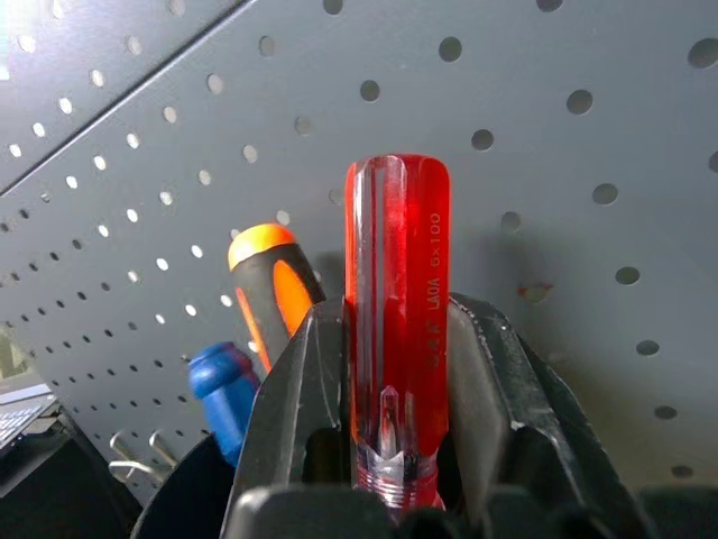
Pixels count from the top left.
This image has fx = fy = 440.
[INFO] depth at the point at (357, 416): 92 mm.
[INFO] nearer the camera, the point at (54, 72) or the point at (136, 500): The point at (54, 72).
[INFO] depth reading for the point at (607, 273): 117 mm.
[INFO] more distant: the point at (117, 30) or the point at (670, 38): The point at (117, 30).
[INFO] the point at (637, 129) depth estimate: 99 mm.
